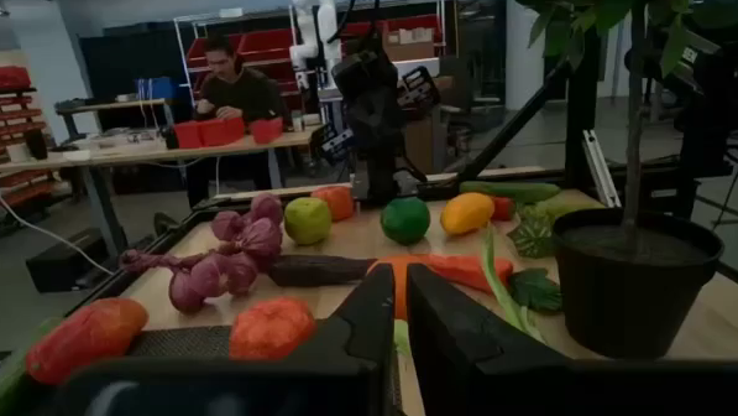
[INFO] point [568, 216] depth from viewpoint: 386 millimetres
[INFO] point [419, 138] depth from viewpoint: 2859 millimetres
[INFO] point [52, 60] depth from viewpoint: 4566 millimetres
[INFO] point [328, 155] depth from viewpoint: 572 millimetres
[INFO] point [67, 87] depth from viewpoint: 4650 millimetres
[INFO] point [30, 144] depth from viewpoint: 2438 millimetres
